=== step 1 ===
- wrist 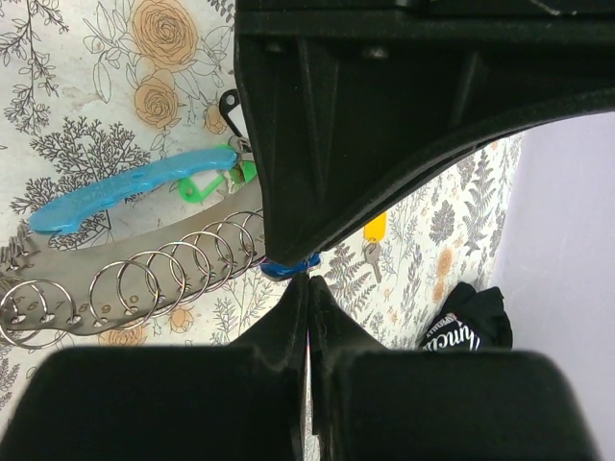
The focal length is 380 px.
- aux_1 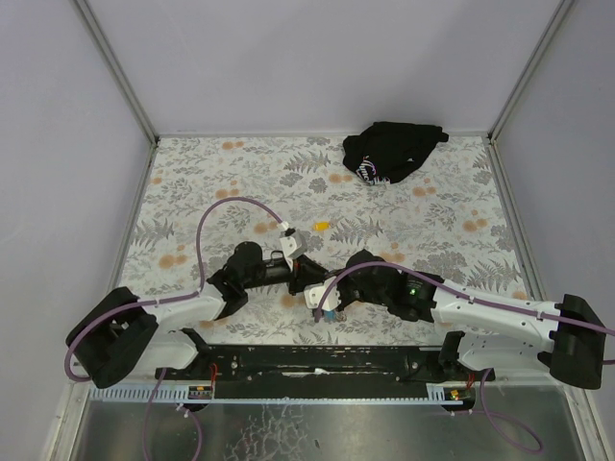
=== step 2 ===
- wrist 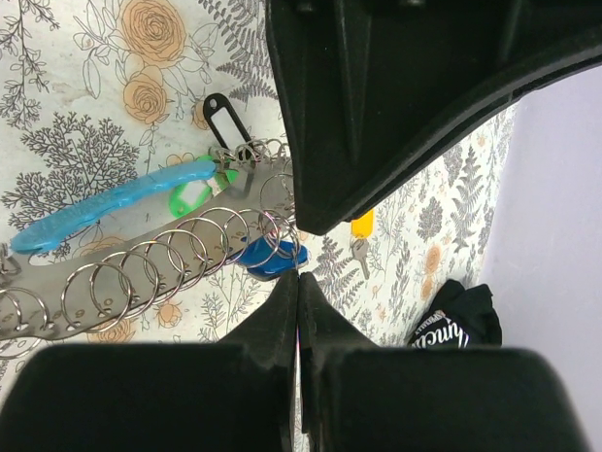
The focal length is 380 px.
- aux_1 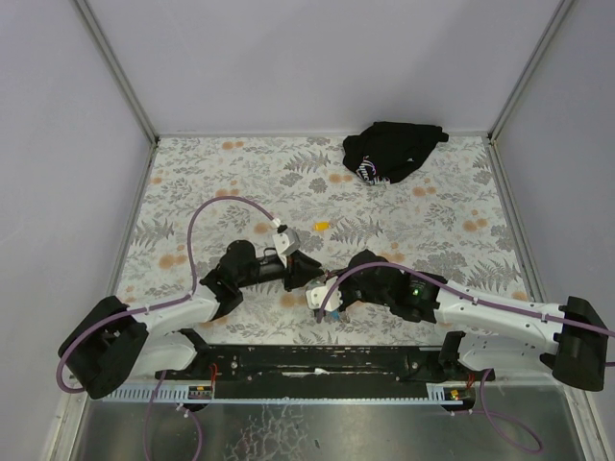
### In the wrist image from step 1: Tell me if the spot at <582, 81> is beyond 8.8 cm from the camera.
no

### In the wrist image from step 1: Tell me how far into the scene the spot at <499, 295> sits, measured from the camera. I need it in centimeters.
56.9

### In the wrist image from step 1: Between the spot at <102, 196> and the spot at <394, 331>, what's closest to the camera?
spot at <102, 196>

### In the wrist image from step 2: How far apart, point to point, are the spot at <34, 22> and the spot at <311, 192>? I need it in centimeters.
17.2

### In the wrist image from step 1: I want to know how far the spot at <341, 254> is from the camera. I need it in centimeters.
36.4

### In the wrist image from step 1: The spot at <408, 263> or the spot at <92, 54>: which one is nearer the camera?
spot at <92, 54>

